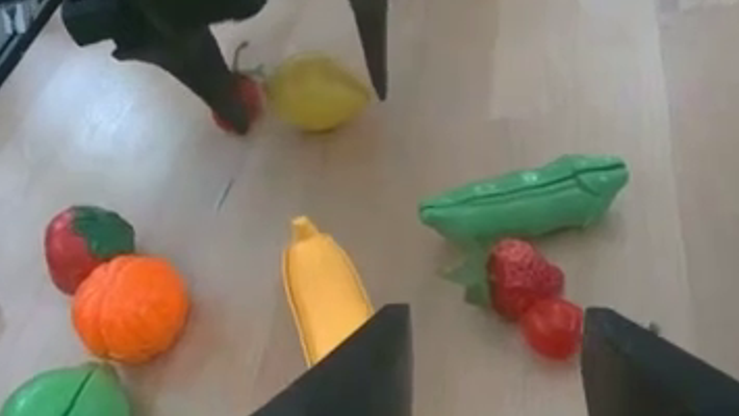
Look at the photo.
Q: If the green pea pod at (527,200) were pushed to the left in the image, would it end up nearer the photo's centre?
[1] no
[2] yes
A: 2
Q: If the green pea pod at (527,200) slides left in the image, does the sideways gap between it and the banana at (323,294) get smaller?
[1] no
[2] yes
A: 2
